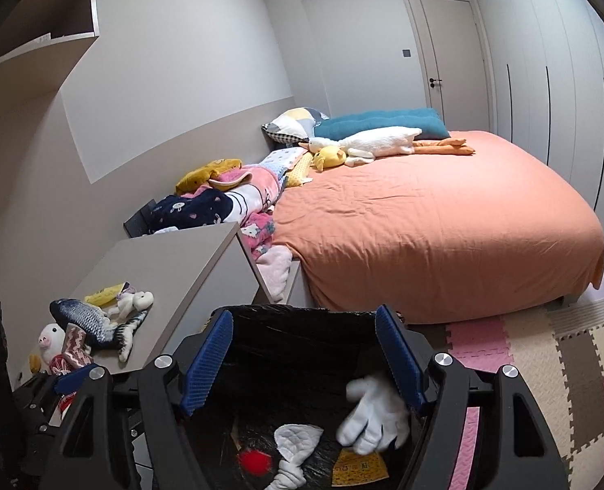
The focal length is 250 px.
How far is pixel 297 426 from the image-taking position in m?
0.354

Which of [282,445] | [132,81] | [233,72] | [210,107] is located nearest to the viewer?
[282,445]

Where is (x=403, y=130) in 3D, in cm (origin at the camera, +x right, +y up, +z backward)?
(64.9, 73.4, -138.0)

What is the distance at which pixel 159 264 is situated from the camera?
0.455 metres

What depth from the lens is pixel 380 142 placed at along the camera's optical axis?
4.663 feet

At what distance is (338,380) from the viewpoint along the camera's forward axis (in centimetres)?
44.0

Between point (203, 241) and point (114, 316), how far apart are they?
0.241 m

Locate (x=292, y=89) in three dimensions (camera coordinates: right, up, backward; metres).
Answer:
(-0.123, 1.838, -2.527)

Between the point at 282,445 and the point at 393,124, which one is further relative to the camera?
the point at 393,124

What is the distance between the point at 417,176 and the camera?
1124mm

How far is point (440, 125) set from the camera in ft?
5.030

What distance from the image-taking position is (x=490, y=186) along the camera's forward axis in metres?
0.884

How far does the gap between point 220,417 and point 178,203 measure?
0.629m

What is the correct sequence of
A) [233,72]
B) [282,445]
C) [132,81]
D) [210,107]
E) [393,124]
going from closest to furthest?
[282,445] < [132,81] < [210,107] < [233,72] < [393,124]

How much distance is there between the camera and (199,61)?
102.2 centimetres

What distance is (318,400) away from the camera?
417 millimetres

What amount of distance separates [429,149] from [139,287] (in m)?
1.602

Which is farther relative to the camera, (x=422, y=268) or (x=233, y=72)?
(x=233, y=72)

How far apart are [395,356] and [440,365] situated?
22mm

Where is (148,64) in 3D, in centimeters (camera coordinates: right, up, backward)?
(-66.0, 77.2, -69.8)

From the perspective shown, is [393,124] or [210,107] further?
[393,124]

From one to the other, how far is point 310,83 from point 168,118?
2.179m

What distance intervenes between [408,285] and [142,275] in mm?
814
